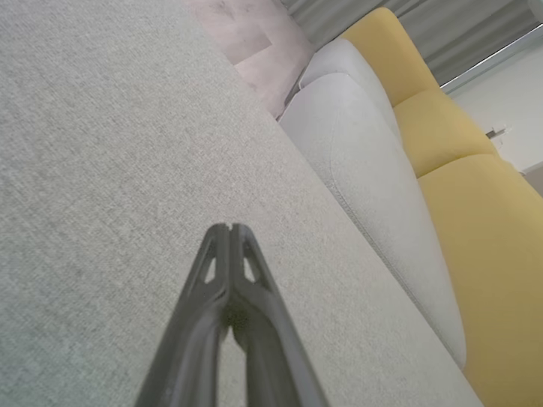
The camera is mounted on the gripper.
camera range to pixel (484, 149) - 65.1 in
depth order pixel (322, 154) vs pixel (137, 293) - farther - pixel (322, 154)
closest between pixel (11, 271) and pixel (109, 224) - pixel (11, 271)
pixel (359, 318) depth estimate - 12.0 in
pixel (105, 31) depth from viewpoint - 8.7 in
